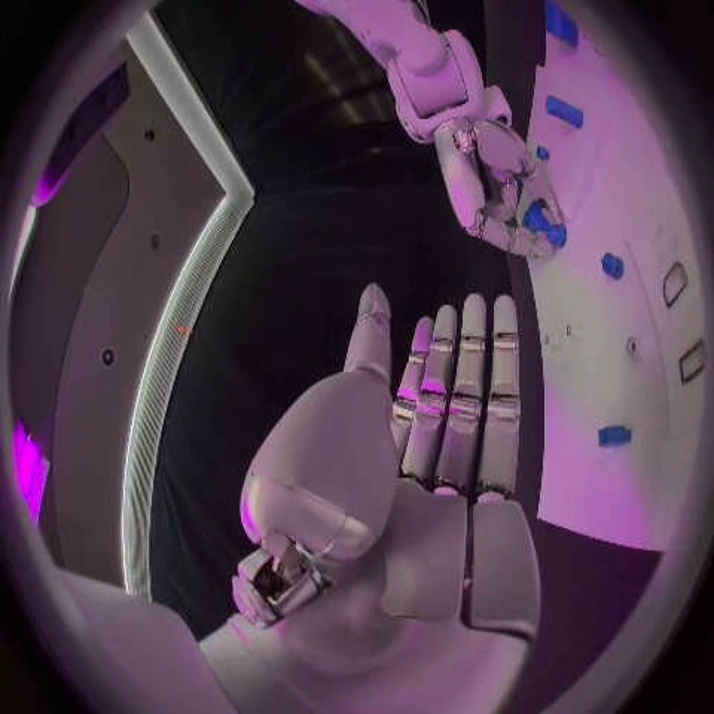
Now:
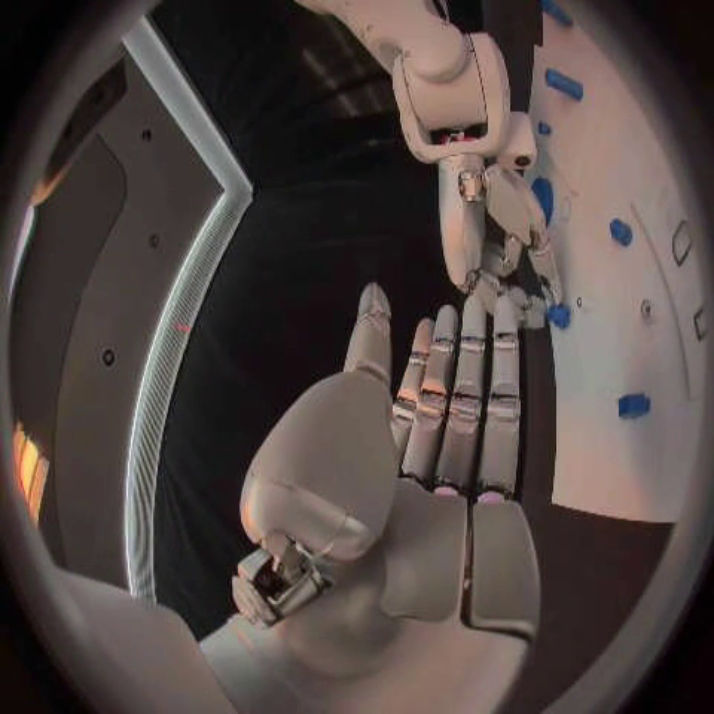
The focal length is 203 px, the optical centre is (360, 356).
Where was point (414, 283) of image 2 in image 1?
[411, 293]
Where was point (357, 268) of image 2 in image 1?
[356, 276]
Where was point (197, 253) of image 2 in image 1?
[197, 255]
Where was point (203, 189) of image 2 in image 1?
[204, 191]
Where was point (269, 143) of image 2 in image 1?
[272, 147]
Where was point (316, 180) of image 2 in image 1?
[317, 186]
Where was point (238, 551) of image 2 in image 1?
[238, 551]
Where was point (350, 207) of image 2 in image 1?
[350, 215]
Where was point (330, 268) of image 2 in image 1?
[330, 275]
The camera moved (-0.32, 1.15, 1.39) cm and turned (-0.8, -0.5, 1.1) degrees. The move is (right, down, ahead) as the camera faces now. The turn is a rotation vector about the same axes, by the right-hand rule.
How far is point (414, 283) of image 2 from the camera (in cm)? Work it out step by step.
Same point in image 1: (411, 293)
Lens distortion: too large to triangulate
Depth ≈ 73.1 cm
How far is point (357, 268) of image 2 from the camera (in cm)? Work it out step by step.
Same point in image 1: (356, 276)
Lens distortion: too large to triangulate
Depth ≈ 82.1 cm
